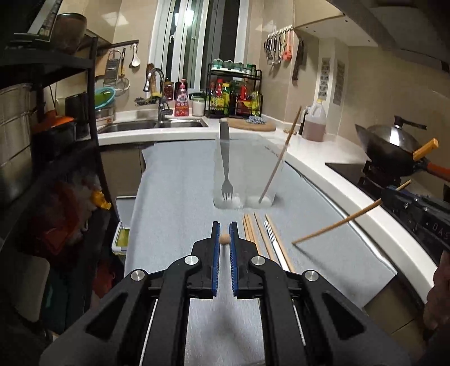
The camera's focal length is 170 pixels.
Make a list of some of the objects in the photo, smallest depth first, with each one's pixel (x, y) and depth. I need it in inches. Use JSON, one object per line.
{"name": "clear plastic container", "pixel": [253, 158], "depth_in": 13.3}
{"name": "gray fork", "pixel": [227, 188], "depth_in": 14.6}
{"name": "clear plastic jug", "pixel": [315, 122], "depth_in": 32.7}
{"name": "round wooden cutting board", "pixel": [242, 124], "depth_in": 37.8}
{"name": "metal faucet", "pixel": [164, 109], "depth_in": 41.8}
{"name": "black spice rack", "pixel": [234, 110], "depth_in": 48.0}

